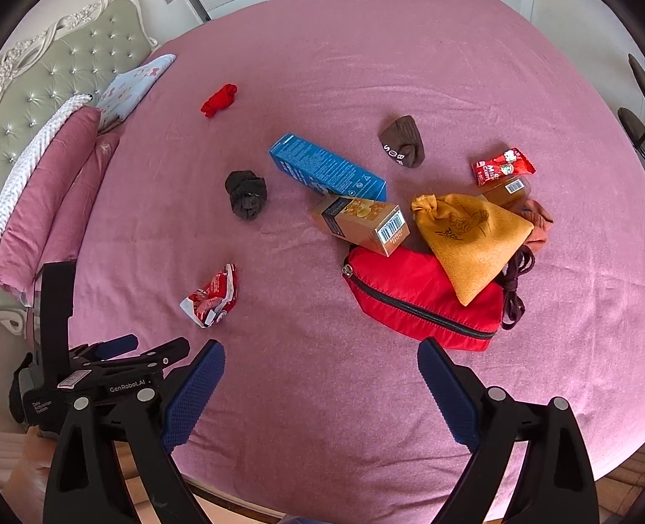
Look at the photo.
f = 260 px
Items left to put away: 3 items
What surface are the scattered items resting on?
They are on a bed covered with a pinkish-purple sheet.
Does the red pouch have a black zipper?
Yes, it does.
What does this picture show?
A view from above of a bed with boxes, pouches, balled-up socks and red packets scattered on it, with black gripper jaws at the bottom edge.
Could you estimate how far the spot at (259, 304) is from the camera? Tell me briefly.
About 33.1 centimetres from the camera.
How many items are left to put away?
3 items
